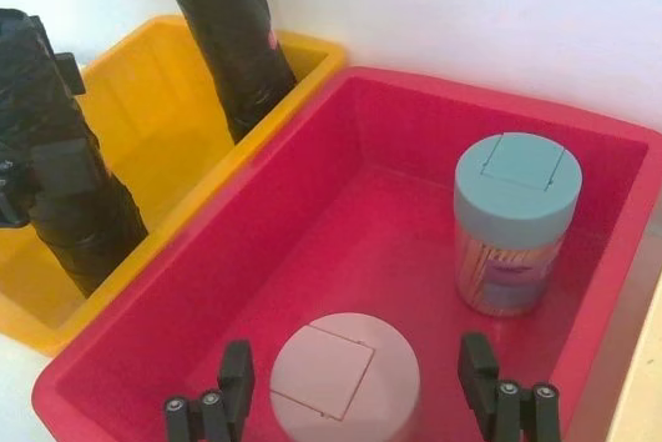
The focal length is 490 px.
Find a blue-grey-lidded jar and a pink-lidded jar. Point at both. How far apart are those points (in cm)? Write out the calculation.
Blue-grey-lidded jar: pixel (518, 215), depth ≈ 18.7 cm
Pink-lidded jar: pixel (344, 383), depth ≈ 15.6 cm
Gap across the image ≈ 8.8 cm
Depth gap = 18.7 - 15.6 = 3.1 cm
Distance = sqrt(gap across the image^2 + depth gap^2) = sqrt(8.8^2 + 3.1^2) = 9.3 cm
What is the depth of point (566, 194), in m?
0.188
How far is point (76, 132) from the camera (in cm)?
19.2
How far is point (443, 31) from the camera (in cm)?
27.0
